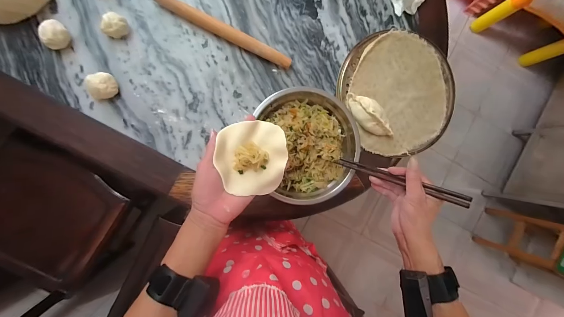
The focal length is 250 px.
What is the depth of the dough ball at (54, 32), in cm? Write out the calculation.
Endpoints: (37, 34), (70, 34)
Physical span ≈ 5.9 cm
Span in pixels = 70 - 37 = 33 px
Depth = focal length × physical span / span in pixels = 250 × 5.9 / 33 = 44.7 cm
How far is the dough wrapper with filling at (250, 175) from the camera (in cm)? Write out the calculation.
Endpoints: (212, 158), (288, 158)
Physical span ≈ 11.2 cm
Span in pixels = 288 - 212 = 76 px
Depth = focal length × physical span / span in pixels = 250 × 11.2 / 76 = 36.8 cm
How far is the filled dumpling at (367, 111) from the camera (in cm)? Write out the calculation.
Endpoints: (351, 92), (380, 135)
Physical span ≈ 10.8 cm
Span in pixels = √((380 - 351)² + (135 - 92)²) = 52 px
Depth = focal length × physical span / span in pixels = 250 × 10.8 / 52 = 51.9 cm
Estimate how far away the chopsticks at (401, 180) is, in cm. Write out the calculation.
Endpoints: (337, 160), (470, 203)
Physical span ≈ 23.0 cm
Span in pixels = √((470 - 337)² + (203 - 160)²) = 140 px
Depth = focal length × physical span / span in pixels = 250 × 23.0 / 140 = 41.1 cm
